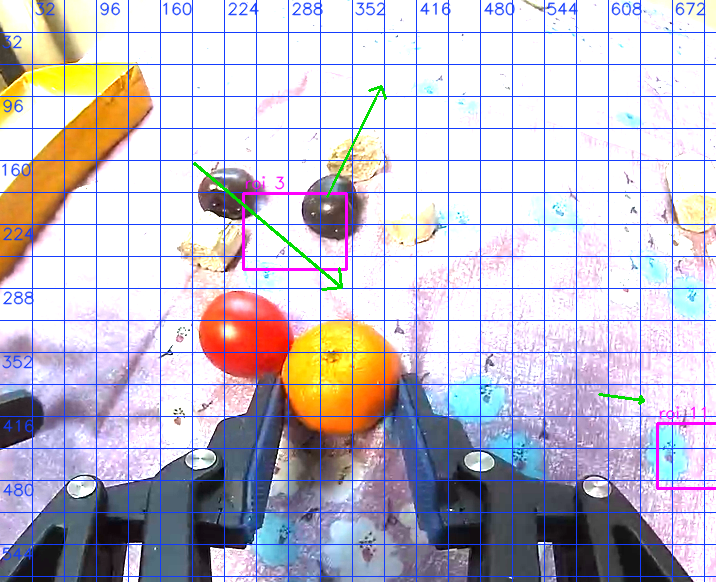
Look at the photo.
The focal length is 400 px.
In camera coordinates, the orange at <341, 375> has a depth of 108 millimetres.
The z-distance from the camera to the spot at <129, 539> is 61 millimetres.
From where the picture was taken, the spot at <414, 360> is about 136 millimetres away.
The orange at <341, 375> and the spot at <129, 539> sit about 69 millimetres from each other.
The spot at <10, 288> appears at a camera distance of 175 millimetres.
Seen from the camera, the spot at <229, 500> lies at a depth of 69 millimetres.
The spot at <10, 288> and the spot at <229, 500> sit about 216 millimetres from each other.
